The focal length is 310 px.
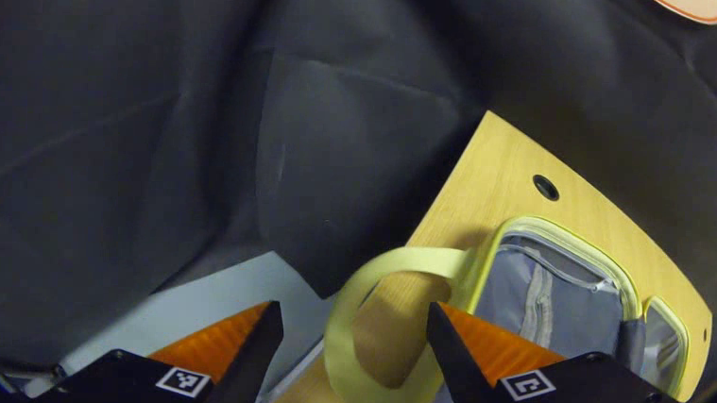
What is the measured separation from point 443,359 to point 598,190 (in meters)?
0.62

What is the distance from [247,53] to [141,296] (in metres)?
0.81

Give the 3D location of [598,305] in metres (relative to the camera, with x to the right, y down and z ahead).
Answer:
(0.269, 0.141, 0.243)

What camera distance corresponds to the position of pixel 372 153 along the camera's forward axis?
2.158 ft

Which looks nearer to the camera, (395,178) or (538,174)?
(538,174)

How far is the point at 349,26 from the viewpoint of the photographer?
1.512ft

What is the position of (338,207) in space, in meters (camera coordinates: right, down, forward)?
(-0.052, 0.017, 0.786)

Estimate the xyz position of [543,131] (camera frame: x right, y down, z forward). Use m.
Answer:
(0.366, -0.149, 0.502)

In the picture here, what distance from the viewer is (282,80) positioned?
1.763ft

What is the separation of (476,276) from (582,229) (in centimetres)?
36.3

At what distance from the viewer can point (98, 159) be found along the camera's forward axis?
1.077 ft

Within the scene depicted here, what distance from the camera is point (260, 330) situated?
115 mm

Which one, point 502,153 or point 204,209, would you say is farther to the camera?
point 204,209

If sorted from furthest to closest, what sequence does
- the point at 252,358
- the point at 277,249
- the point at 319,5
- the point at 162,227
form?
the point at 277,249, the point at 162,227, the point at 319,5, the point at 252,358

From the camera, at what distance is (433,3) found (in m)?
0.41

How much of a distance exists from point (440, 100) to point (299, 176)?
38.6 cm

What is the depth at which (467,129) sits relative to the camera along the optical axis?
1.979 ft

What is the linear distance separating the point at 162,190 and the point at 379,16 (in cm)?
55.8

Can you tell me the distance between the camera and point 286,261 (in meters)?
1.03

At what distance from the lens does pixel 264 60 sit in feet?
1.60

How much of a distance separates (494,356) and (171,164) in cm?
58.0

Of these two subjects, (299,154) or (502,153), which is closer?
(502,153)

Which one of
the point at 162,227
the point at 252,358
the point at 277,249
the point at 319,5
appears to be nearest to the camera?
the point at 252,358
